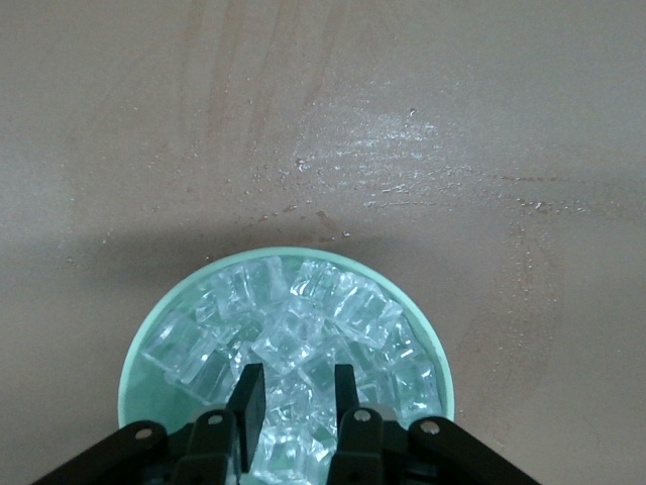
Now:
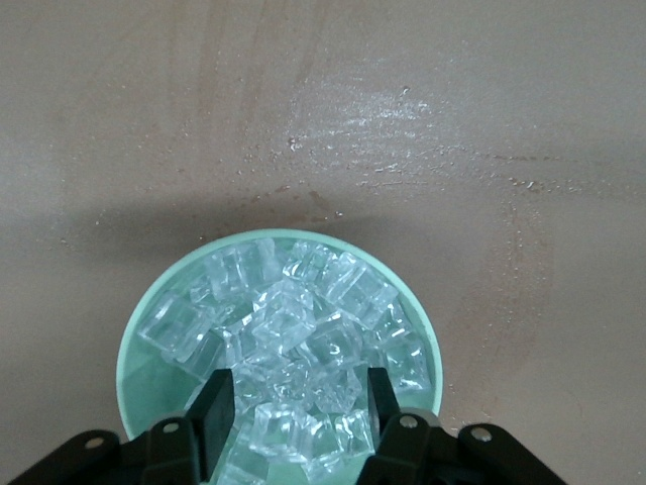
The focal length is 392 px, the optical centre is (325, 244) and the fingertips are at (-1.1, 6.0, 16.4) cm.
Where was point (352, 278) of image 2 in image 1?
[360, 297]
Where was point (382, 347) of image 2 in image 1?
[390, 368]
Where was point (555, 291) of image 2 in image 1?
[567, 313]
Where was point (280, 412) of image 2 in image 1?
[284, 436]
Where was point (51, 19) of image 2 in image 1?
[70, 44]
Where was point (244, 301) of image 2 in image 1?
[250, 321]
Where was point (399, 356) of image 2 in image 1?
[408, 377]
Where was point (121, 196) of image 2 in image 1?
[129, 215]
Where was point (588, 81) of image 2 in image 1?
[593, 104]
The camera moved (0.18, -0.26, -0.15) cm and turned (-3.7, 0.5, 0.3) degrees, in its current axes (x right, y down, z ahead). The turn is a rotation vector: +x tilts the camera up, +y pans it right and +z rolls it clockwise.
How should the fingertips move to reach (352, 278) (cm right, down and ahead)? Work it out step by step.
In image 1: (360, 297)
Lens distortion: small
With the camera's turn undone = (360, 297) rotated by (3.7, -0.5, -0.3) degrees = (357, 271)
Disparity in y = 271 - 278 = -7 px, too small to triangulate
Estimated depth ≈ 16.6 cm
Right of the camera = (x - centre x) * depth / focal length = (352 - 325) * 16.6 / 392 = 1.1 cm
Down from the camera = (y - centre y) * depth / focal length = (278 - 244) * 16.6 / 392 = 1.4 cm
Offset = (right, down, depth) - fingertips = (1.1, 1.4, 16.6) - (-1.1, 6.0, 16.4) = (2.2, -4.6, 0.2) cm
Between the fingers? no
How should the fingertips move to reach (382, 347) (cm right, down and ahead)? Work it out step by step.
In image 1: (390, 368)
Lens distortion: small
With the camera's turn undone = (390, 368) rotated by (3.7, -0.5, -0.3) degrees = (386, 340)
Disparity in y = 340 - 347 = -7 px, too small to triangulate
Estimated depth ≈ 17.1 cm
Right of the camera = (x - centre x) * depth / focal length = (382 - 325) * 17.1 / 392 = 2.5 cm
Down from the camera = (y - centre y) * depth / focal length = (347 - 244) * 17.1 / 392 = 4.5 cm
Offset = (right, down, depth) - fingertips = (2.5, 4.5, 17.1) - (-1.1, 6.0, 16.4) = (3.6, -1.5, 0.7) cm
Between the fingers? maybe
